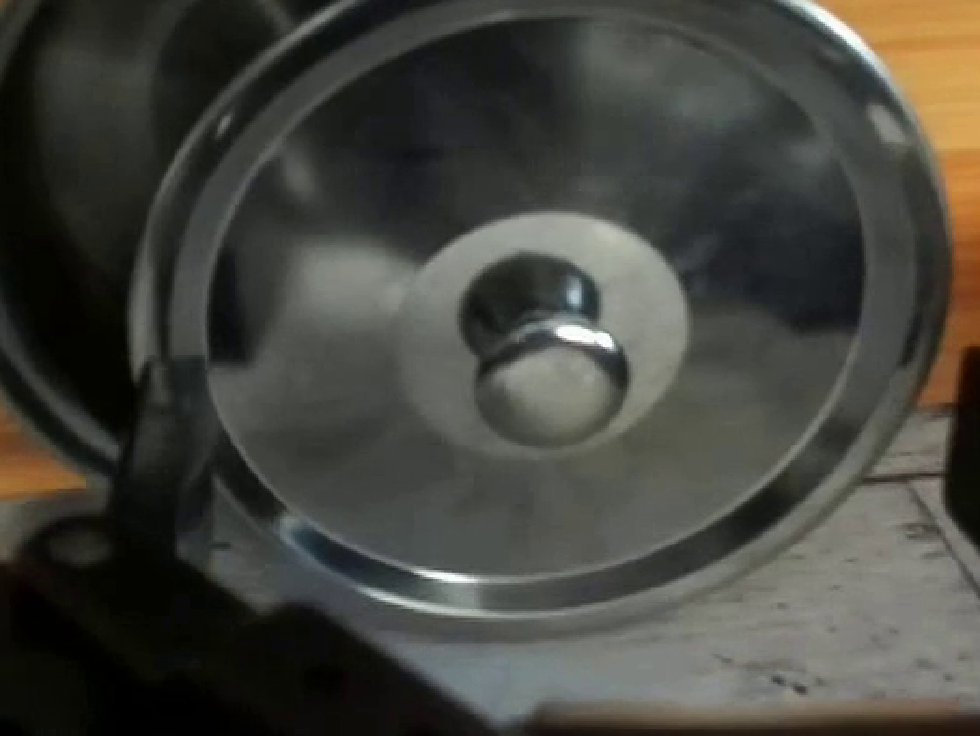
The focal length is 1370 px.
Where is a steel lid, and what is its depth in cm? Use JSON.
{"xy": [357, 178], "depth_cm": 14.9}
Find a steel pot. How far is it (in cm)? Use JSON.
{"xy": [92, 81], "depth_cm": 16.1}
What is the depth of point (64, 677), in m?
0.11
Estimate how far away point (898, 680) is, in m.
0.18
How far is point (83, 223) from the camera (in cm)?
16.9
